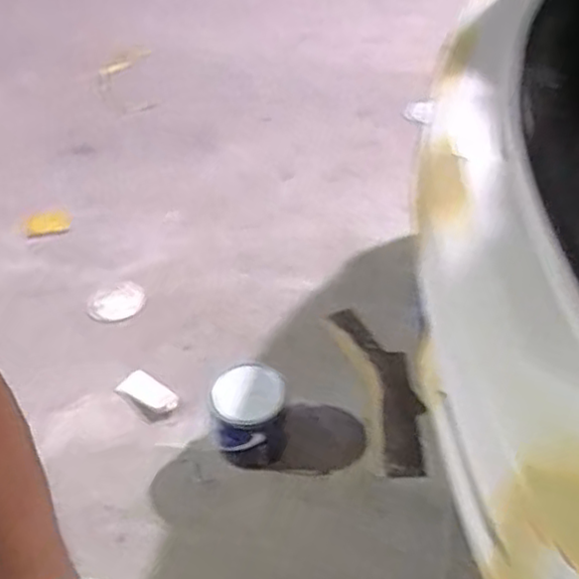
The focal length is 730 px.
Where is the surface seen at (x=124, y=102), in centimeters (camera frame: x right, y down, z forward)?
(-44.6, -50.6, 201.3)

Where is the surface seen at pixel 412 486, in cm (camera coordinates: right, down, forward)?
(23.9, 38.2, 140.2)

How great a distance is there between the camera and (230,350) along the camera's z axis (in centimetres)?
158.7

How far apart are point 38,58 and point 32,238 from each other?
65.3cm

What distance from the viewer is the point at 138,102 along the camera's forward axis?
2019mm

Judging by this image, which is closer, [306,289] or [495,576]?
[495,576]

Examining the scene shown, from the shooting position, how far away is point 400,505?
1.379m

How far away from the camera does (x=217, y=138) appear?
2026 millimetres

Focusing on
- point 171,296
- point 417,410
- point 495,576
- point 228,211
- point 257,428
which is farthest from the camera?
point 228,211

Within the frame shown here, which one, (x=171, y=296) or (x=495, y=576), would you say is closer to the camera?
(x=495, y=576)

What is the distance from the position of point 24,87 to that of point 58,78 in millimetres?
96

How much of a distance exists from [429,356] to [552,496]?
10.78 inches

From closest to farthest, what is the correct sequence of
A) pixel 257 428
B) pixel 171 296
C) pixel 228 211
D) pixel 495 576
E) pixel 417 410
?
1. pixel 495 576
2. pixel 257 428
3. pixel 417 410
4. pixel 171 296
5. pixel 228 211

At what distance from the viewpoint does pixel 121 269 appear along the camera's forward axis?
1.708 m

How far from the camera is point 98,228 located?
5.826 ft

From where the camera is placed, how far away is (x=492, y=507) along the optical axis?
82.8cm

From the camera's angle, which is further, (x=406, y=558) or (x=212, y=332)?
(x=212, y=332)

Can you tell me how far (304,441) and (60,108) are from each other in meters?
1.126

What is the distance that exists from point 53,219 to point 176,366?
490 mm

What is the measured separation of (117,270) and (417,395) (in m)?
0.741

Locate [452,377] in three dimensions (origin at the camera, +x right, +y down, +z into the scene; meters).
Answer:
(0.214, 0.116, 0.949)

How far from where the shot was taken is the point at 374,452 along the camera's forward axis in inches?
57.52

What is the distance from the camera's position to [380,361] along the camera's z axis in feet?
5.147
